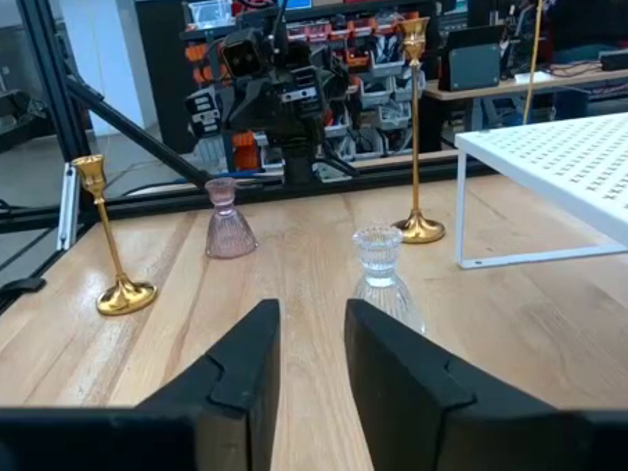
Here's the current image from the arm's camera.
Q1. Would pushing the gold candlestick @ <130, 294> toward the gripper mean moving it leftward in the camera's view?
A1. No.

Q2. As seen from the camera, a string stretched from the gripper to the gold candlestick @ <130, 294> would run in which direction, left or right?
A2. Left.

